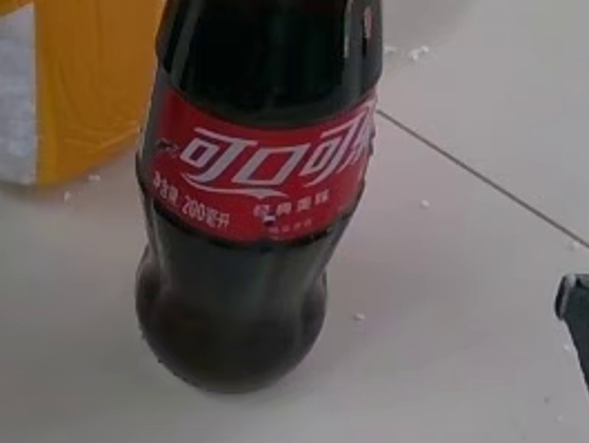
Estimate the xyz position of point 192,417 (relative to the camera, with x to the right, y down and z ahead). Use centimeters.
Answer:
(-3.0, 5.8, 25.6)

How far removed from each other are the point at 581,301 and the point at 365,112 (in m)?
0.10

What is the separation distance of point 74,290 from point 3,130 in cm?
5.8

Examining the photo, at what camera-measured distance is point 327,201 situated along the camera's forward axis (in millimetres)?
207

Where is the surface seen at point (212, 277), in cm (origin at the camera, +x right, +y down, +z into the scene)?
(-2.1, 1.4, 22.1)

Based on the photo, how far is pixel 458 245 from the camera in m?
0.32

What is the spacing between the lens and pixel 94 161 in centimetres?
29.2

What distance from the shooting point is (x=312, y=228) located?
0.21 metres

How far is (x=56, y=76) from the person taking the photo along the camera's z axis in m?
0.25

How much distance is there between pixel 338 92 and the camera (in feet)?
0.62

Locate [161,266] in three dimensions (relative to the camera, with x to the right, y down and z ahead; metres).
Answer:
(-0.036, 0.012, 0.238)

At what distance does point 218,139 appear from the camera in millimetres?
188

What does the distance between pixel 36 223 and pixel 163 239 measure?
87 mm

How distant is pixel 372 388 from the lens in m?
0.27

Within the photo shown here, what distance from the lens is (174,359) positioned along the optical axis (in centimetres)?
25.7
